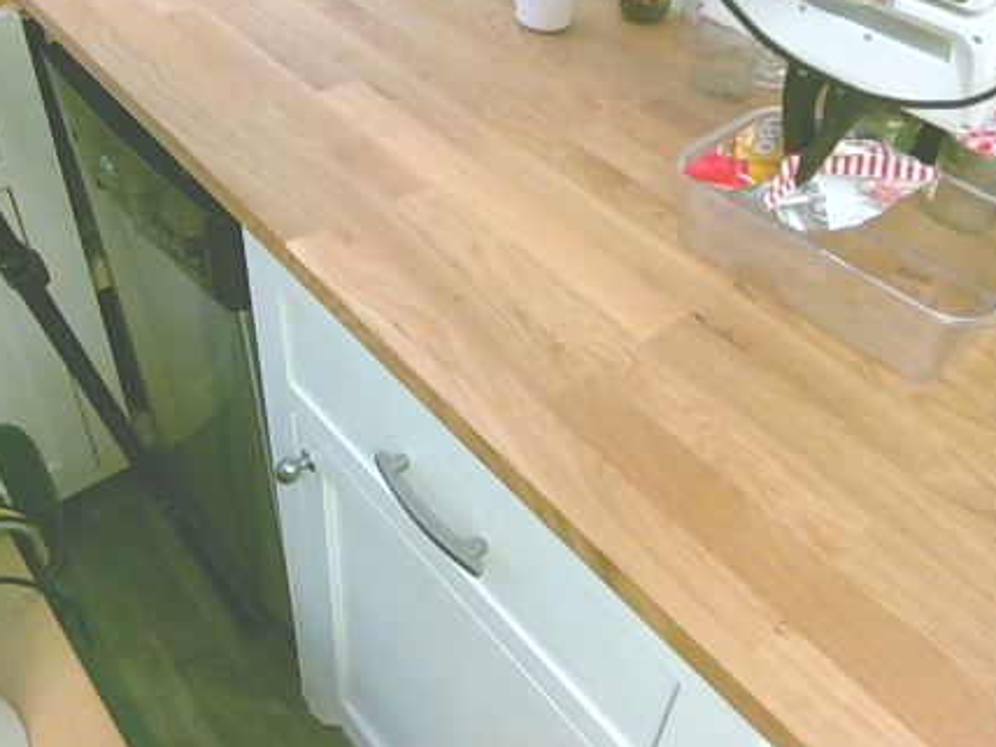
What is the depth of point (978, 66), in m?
0.478
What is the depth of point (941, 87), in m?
0.505
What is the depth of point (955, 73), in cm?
49.5
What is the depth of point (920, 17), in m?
0.494
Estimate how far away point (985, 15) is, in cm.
46.3
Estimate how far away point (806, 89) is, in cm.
58.0
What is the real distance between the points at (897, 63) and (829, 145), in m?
0.085
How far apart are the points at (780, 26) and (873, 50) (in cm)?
6.2
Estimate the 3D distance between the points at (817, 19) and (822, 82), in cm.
4.6
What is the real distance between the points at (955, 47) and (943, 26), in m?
0.013
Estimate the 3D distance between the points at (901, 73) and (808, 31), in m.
0.063
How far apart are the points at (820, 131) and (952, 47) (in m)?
0.110
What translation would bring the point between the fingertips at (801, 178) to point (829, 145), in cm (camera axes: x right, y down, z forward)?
0.7, -1.8, -4.1
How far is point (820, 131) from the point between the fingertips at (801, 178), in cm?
5.2
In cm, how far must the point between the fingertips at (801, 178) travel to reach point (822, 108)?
6.8
